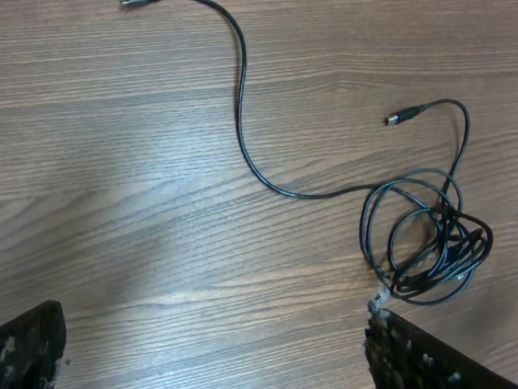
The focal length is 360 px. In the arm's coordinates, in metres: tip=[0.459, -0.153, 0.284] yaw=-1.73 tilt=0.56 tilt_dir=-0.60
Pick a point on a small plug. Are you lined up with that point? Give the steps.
Small plug: at (406, 114)
Where the gripper would land: (148, 241)
Offset right in the image ≈ 0.316 m
Offset up in the image ≈ 0.159 m
Image right, in the arm's axes = (cos(yaw), sin(yaw)) = (cos(-1.73), sin(-1.73)) = (-0.159, -0.987)
Image up, in the arm's axes = (-sin(yaw), cos(yaw)) = (0.987, -0.159)
Move = offset right × image right + offset up × image up = 0.316 × (-0.159, -0.987) + 0.159 × (0.987, -0.159) = (0.107, -0.337) m
New position = tip + move = (0.459, -0.153) + (0.107, -0.337) = (0.566, -0.490) m
Length of the move = √(0.107² + (-0.337)²) = 0.354 m
Lined up (within 0.02 m)? 0.354 ≥ 0.02, so no
